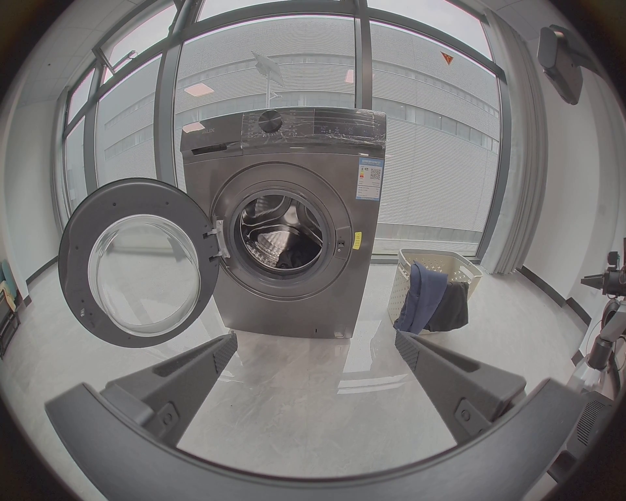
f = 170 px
Query: nearer the camera? the drum @ (287, 251) or pixel (322, 297)
Result: pixel (322, 297)
Query: Of pixel (341, 168) and pixel (329, 101), which is a longer way from the camera?
Result: pixel (329, 101)
Query: Let me know the depth of pixel (466, 206). I need it in centimeters. Just the number.
Result: 117.8
Query: Seen from the camera, which is farther off, pixel (385, 323) or pixel (296, 278)?
Result: pixel (385, 323)
